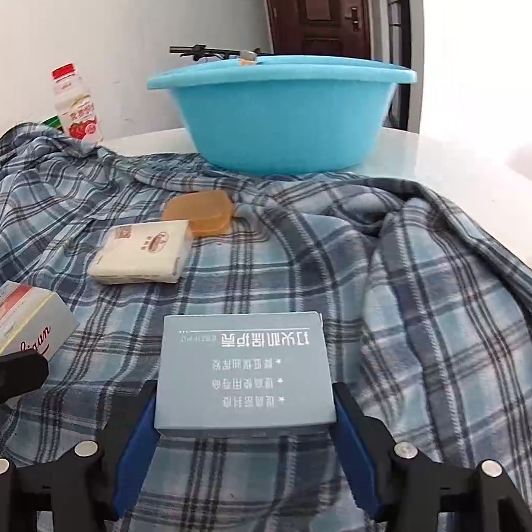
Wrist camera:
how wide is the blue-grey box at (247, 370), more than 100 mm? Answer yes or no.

no

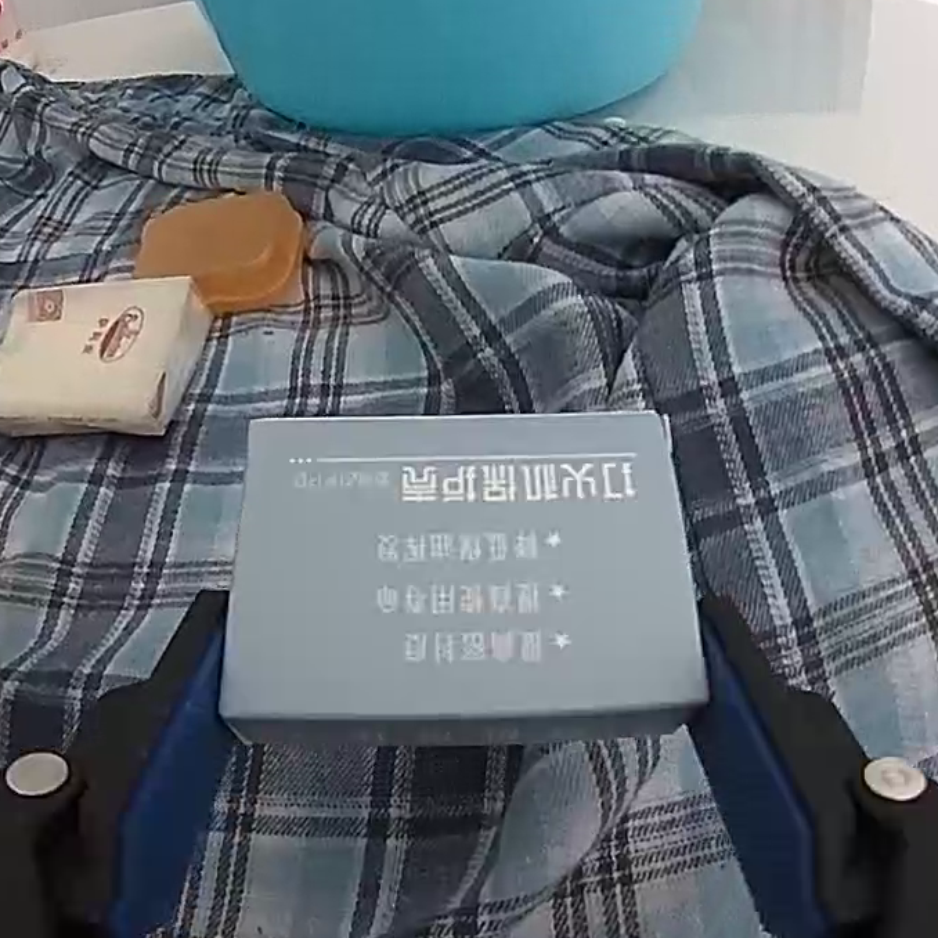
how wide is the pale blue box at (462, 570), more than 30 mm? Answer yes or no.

yes

